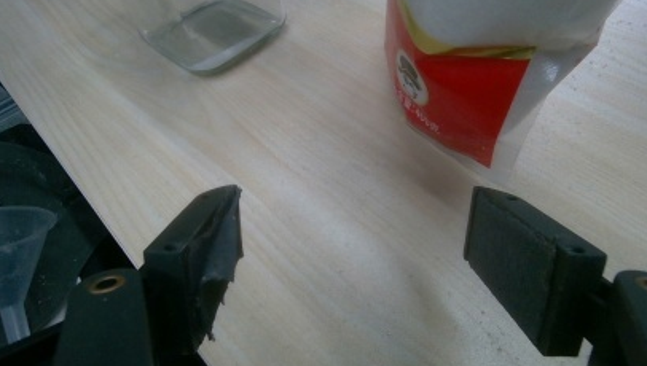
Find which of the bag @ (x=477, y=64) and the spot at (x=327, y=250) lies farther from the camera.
The spot at (x=327, y=250) is further away.
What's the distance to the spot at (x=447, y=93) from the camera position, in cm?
Looks like 11.2 cm.
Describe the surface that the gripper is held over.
It is a light tabletop with a pale wood grain.
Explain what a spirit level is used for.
A spirit level is used to check whether a surface is perfectly horizontal or vertical.
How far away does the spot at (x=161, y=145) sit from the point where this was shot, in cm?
I'd estimate 16.7 cm.
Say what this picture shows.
Two black gripper fingers are open over a light wood-grain table, with a red and white bag at the top right, a clear container at the top left, and a clear plastic funnel-shaped object in a dark area beyond the table's edge.
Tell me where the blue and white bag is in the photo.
The bag at the top right is red and white with a gold band, not blue and white.
